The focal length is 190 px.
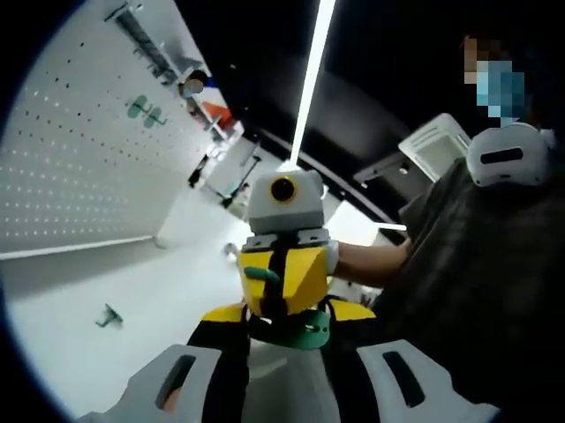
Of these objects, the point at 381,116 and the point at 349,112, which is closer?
the point at 381,116

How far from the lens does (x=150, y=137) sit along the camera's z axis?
286mm

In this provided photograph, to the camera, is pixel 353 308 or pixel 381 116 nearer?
pixel 353 308

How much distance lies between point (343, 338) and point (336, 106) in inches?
120.24

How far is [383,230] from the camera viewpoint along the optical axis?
513.3 cm

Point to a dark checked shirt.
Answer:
(477,291)

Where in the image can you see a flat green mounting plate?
(306, 331)

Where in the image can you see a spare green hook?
(109, 315)

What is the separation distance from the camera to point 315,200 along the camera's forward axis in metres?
0.183

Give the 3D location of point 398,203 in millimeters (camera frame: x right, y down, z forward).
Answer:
(2850, -312, 4092)

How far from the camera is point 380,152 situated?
2.893 meters

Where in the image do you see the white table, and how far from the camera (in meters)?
[132,291], 0.267 meters

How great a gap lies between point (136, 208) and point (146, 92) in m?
0.285

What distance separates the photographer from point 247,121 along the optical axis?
14.467ft

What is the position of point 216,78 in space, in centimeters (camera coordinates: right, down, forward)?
(-141.0, -282.6, 292.8)

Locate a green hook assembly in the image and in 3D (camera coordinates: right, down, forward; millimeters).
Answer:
(260, 275), at (-10, 25, 74)

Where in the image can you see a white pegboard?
[79,150]

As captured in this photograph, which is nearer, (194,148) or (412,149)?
(194,148)

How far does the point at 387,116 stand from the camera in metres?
2.055

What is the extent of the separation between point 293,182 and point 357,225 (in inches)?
205.39

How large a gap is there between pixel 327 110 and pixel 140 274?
318.5 cm

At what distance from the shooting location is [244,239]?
1355 millimetres

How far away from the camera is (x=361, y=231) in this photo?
499.1cm
